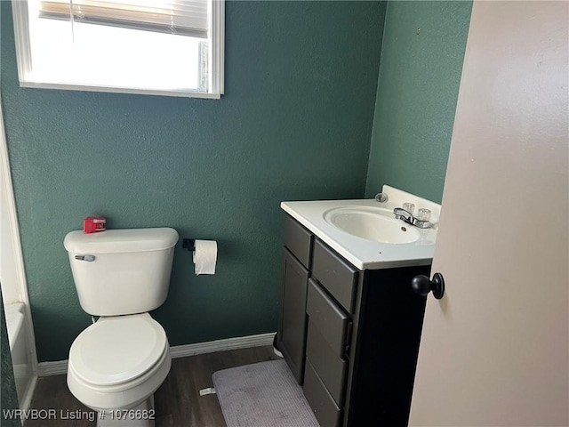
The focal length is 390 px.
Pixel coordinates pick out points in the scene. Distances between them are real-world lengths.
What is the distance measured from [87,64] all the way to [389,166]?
1465mm

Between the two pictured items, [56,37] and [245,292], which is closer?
[56,37]

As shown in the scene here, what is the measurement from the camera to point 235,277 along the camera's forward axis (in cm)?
209

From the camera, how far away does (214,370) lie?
2.02 m

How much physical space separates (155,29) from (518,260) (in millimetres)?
1694

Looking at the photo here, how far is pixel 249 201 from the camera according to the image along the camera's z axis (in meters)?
2.00

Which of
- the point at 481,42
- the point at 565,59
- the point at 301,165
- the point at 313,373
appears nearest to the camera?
the point at 565,59

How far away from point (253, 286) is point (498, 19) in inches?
66.5

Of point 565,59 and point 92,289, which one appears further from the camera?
point 92,289

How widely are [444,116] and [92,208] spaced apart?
62.1 inches

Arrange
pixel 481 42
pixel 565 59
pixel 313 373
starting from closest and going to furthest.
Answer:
pixel 565 59
pixel 481 42
pixel 313 373

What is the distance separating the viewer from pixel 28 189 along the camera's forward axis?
5.51ft

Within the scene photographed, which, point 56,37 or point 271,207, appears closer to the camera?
point 56,37

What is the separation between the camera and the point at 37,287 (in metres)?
1.79

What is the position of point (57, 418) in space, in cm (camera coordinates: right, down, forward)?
(-97, 87, 167)

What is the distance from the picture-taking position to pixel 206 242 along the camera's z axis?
190cm

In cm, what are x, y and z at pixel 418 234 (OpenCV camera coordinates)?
(52, 8, 152)

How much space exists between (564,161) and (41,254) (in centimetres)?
194

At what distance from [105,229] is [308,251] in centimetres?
94

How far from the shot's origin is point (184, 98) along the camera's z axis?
70.3 inches

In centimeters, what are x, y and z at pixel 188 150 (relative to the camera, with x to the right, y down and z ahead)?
(-46, -30, 185)

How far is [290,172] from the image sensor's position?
2.03m

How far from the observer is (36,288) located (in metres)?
1.79
